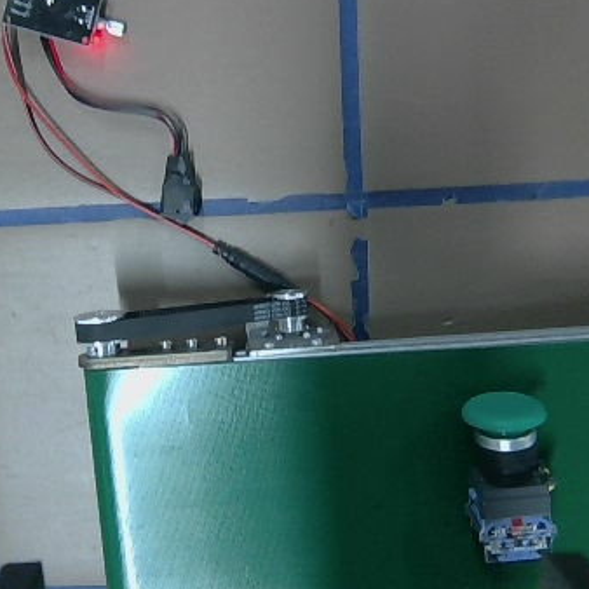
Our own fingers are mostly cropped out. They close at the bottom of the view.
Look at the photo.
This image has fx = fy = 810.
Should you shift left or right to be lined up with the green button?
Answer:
right
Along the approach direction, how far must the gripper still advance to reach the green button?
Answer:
~0.235 m
